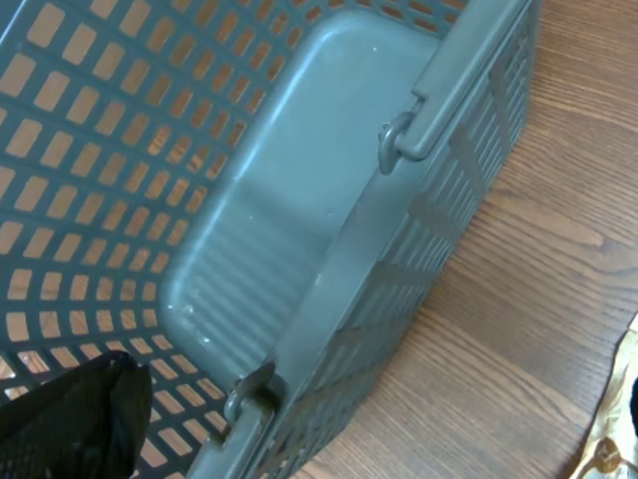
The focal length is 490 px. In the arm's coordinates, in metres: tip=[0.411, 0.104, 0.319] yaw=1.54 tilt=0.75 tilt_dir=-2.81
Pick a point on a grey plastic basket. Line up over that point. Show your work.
Grey plastic basket: pixel (213, 111)
Spot straight below the gripper: (502, 341)
Gap right in the picture ≈ -0.231 m
Gap up in the picture ≈ 0.195 m
Picture right, in the arm's axes = (cos(yaw), sin(yaw)) = (cos(1.54), sin(1.54)) = (0.031, 1.000)
Picture up, in the arm's axes = (-sin(yaw), cos(yaw)) = (-1.000, 0.031)
Move = gap right × picture right + gap up × picture up = -0.231 × (0.031, 1.000) + 0.195 × (-1.000, 0.031) = (-0.202, -0.225) m
Target = tip + move = (0.411, 0.104) + (-0.202, -0.225) = (0.209, -0.121) m
Length of the move = √((-0.202)² + (-0.225)²) = 0.302 m
Lined up before the move (within 0.02 m)? 0.302 ≥ 0.02, so no
